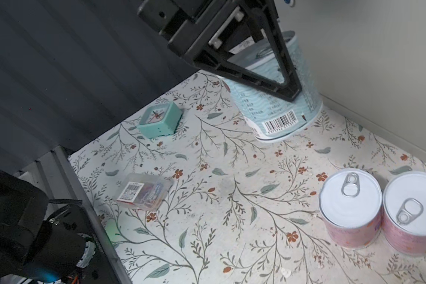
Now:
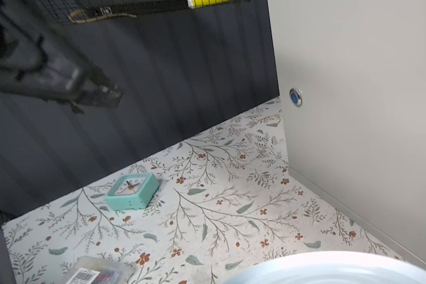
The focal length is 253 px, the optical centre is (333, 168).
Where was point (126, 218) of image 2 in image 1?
[159, 144]
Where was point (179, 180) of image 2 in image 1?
[199, 107]
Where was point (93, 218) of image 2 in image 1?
[133, 146]
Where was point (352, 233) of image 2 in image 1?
[361, 137]
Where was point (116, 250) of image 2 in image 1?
[156, 169]
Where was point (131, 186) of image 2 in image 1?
[157, 115]
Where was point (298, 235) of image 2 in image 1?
[309, 144]
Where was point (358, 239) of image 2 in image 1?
[367, 142]
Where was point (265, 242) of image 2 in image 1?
[278, 152]
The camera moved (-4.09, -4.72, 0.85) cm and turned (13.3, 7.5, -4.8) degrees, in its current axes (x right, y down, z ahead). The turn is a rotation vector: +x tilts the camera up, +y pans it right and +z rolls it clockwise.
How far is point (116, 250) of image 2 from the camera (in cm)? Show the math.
Match in image 1: (156, 169)
Lens distortion: small, but non-square pixels can throw off triangulation
Depth ≈ 38.9 cm
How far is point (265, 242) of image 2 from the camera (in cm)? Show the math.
Match in image 1: (278, 152)
Lens distortion: small, but non-square pixels can throw off triangulation
Depth ≈ 40.3 cm
